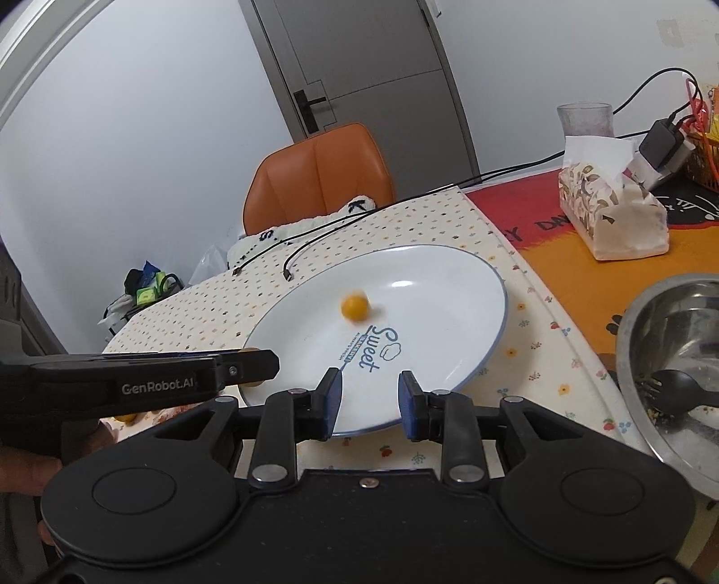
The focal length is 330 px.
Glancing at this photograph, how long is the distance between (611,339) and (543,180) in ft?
1.191

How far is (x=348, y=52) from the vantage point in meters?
1.333

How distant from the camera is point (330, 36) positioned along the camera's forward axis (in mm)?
1276

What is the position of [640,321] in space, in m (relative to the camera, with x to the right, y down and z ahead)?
(0.145, 0.013, 0.137)

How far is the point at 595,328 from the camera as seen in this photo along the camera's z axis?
202mm

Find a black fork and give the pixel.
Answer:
(673, 390)

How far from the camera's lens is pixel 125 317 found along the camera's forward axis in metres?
1.880

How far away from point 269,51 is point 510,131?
120.4 cm

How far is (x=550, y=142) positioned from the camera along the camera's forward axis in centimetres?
89.9

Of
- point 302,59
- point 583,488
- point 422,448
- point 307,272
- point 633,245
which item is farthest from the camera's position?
point 302,59

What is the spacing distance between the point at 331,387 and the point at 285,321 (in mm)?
195

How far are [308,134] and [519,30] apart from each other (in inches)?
44.40

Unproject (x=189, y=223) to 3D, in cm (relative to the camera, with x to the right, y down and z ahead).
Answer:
(-103.6, -43.1, 170.4)

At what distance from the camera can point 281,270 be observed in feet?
1.598

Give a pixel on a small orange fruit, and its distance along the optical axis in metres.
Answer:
(353, 305), 0.287 metres

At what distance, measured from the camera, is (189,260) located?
181.2 centimetres

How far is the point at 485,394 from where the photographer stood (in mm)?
194

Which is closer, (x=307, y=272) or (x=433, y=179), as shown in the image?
(x=307, y=272)

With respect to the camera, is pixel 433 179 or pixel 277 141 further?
pixel 433 179
